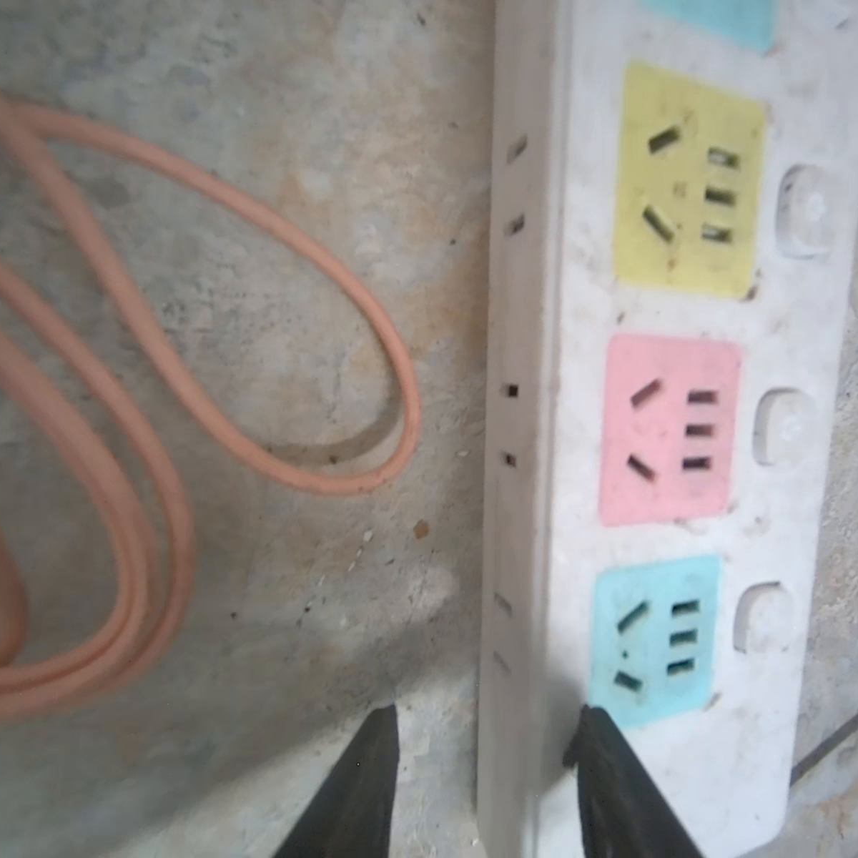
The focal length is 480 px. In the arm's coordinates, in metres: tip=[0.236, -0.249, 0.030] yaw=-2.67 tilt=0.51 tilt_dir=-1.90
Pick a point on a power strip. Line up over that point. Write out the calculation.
Power strip: pixel (683, 117)
Spot straight below the gripper: (438, 665)
Error right in the image ≈ 0.037 m
Error up in the image ≈ 0.108 m
Image right, in the arm's axes = (cos(yaw), sin(yaw)) = (cos(-2.67), sin(-2.67)) = (-0.891, -0.454)
Image up, in the arm's axes = (-sin(yaw), cos(yaw)) = (0.454, -0.891)
Move = error right * image right + error up * image up = 0.037 * (-0.891, -0.454) + 0.108 * (0.454, -0.891) = (0.016, -0.113) m
Goal = tip + move = (0.236, -0.249) + (0.016, -0.113) = (0.252, -0.362) m
Distance to move = sqrt(0.016^2 + (-0.113)^2) = 0.114 m
Lined up to begin with (within 0.02 m)? 0.114 >= 0.02, so no
